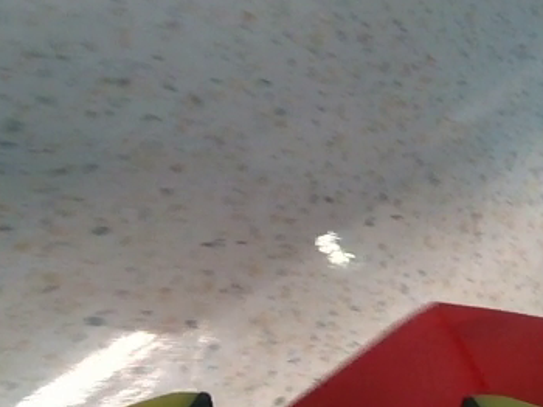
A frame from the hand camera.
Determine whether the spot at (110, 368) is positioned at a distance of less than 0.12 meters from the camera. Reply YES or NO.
NO.
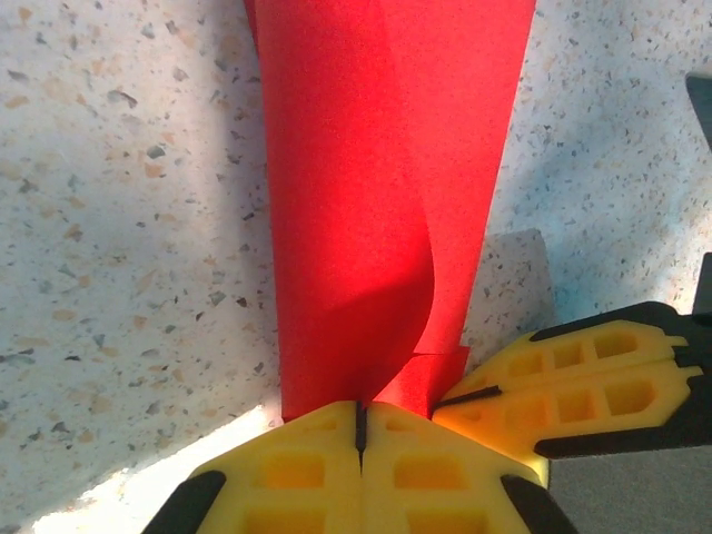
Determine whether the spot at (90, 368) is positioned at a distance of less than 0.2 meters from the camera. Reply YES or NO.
YES.
